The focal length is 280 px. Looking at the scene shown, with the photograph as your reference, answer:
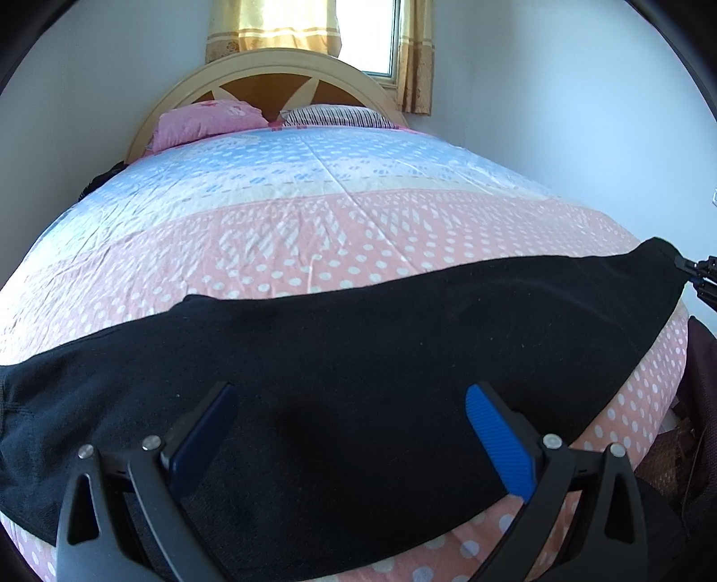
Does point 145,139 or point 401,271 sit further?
point 145,139

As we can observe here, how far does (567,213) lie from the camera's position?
0.434 meters

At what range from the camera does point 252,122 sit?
1.053 m

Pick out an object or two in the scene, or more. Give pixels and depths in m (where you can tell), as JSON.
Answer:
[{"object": "curtained window", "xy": [368, 35]}, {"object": "pink pillow", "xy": [206, 120], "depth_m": 0.945}, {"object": "arched headboard", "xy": [268, 67]}, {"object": "pink dotted bedspread", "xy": [358, 250], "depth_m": 0.251}, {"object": "striped pillow", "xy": [331, 117], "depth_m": 1.225}]

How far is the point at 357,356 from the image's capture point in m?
0.147

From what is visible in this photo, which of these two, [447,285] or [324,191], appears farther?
[324,191]

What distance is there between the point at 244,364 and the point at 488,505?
142mm

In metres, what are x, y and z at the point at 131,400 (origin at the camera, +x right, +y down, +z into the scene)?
(-0.120, 0.052, 0.108)

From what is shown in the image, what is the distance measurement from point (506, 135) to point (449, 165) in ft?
5.020

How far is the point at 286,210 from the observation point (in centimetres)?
31.8

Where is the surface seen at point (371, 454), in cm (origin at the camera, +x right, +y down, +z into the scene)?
(0.9, 6.4, 10.7)

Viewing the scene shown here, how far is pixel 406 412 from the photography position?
4.84 inches

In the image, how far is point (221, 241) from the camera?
25.9cm

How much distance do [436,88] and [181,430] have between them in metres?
2.335

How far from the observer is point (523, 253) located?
0.821 feet

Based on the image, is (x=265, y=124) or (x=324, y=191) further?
(x=265, y=124)

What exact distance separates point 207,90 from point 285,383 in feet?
6.076

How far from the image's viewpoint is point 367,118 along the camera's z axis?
1.267 metres
